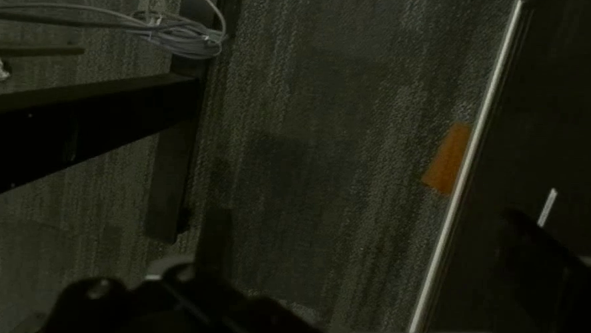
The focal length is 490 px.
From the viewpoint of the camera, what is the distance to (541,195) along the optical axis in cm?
48.1

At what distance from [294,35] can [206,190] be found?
1.223 ft

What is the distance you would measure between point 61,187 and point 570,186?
1019 mm

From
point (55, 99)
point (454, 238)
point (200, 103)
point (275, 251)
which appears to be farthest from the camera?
point (275, 251)

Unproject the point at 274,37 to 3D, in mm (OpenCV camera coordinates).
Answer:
(-42, -250, 945)

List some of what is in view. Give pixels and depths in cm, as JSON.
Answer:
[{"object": "cabinet", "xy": [564, 135], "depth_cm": 46.6}]

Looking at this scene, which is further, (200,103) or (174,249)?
(174,249)

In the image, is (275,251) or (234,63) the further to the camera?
(275,251)

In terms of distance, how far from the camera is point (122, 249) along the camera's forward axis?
1.11m

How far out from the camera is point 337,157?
98.7 centimetres

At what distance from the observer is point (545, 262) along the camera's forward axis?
13.5 centimetres

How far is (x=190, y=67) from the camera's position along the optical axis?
0.91m

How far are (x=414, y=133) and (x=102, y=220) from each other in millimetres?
710

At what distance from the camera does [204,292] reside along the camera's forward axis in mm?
108

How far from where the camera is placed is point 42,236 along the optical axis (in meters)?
1.14

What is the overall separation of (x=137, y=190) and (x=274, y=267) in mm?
346

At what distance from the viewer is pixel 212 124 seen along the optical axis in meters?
1.00

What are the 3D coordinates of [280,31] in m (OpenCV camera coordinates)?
(-0.029, -0.261, 0.941)
